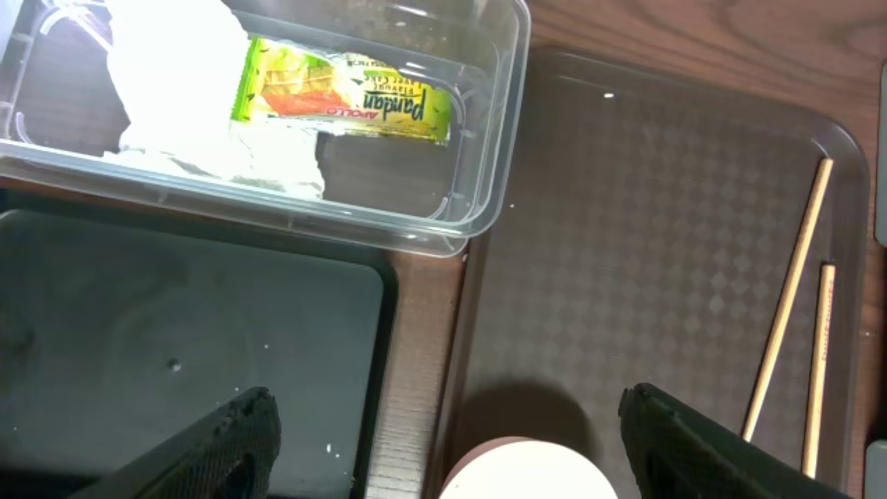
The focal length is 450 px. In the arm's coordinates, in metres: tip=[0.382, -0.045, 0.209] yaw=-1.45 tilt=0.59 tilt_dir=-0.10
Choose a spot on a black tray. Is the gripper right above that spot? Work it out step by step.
Black tray: pixel (168, 311)
Going straight down, the gripper lands at: (399, 335)
Offset right in the image ≈ -0.151 m
Offset up in the image ≈ 0.015 m
Image right, in the arm's axes = (cos(yaw), sin(yaw)) = (cos(-1.45), sin(-1.45)) = (0.121, -0.993)
Image up, in the arm's axes = (-sin(yaw), cos(yaw)) = (0.993, 0.121)
Move = offset right × image right + offset up × image up = -0.151 × (0.121, -0.993) + 0.015 × (0.993, 0.121) = (-0.003, 0.152) m
New position = tip + move = (0.382, -0.045) + (-0.003, 0.152) = (0.379, 0.107) m
Length of the move = √((-0.003)² + 0.152²) = 0.152 m
Lined up (within 0.02 m)? 0.152 ≥ 0.02, so no
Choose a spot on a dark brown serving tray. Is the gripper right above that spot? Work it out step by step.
Dark brown serving tray: pixel (632, 254)
Going straight down, the gripper lands at: (399, 335)
Offset right in the image ≈ 0.170 m
Offset up in the image ≈ 0.059 m
Image right, in the arm's axes = (cos(yaw), sin(yaw)) = (cos(-1.45), sin(-1.45)) = (0.121, -0.993)
Image up, in the arm's axes = (-sin(yaw), cos(yaw)) = (0.993, 0.121)
Move = offset right × image right + offset up × image up = 0.170 × (0.121, -0.993) + 0.059 × (0.993, 0.121) = (0.079, -0.162) m
New position = tip + move = (0.382, -0.045) + (0.079, -0.162) = (0.461, -0.207) m
Length of the move = √(0.079² + (-0.162)²) = 0.180 m
Lined up (within 0.02 m)? 0.180 ≥ 0.02, so no
